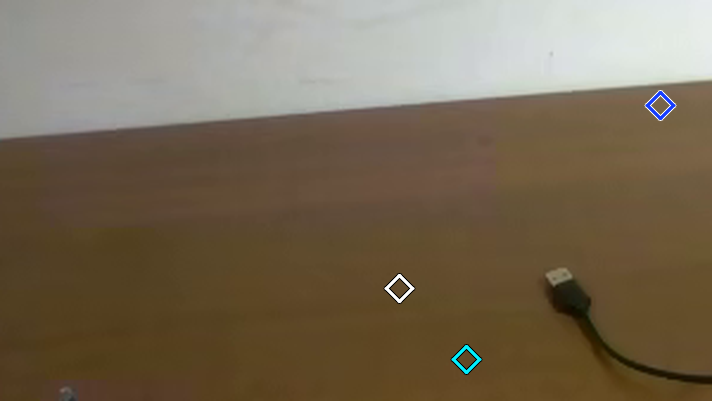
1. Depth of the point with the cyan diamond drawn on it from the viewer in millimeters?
354
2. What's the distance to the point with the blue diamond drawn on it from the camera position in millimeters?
566
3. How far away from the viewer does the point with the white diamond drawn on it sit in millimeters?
409
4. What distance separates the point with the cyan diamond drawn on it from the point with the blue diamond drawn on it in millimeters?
317
